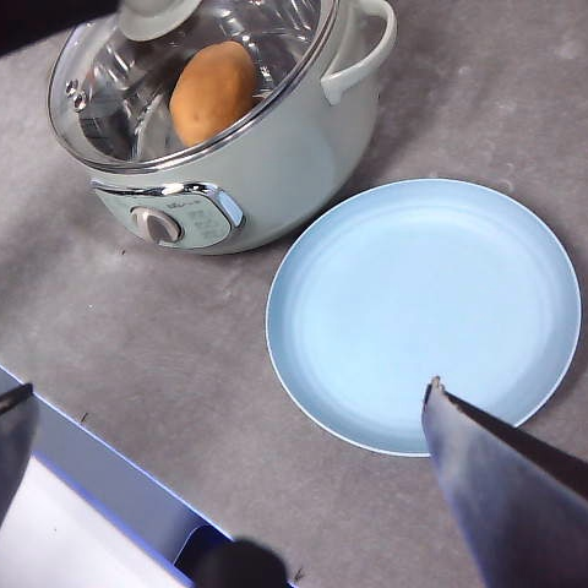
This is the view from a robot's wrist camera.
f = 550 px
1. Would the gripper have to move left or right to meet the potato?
left
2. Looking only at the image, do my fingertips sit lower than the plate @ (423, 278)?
yes
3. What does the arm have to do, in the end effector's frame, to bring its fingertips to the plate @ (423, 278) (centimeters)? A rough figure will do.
right: 14, down: 6, forward: 25
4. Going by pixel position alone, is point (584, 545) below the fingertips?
yes
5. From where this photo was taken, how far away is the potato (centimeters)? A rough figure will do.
43
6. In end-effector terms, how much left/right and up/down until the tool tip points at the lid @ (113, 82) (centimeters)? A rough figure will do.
left: 10, up: 7
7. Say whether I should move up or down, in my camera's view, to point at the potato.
up
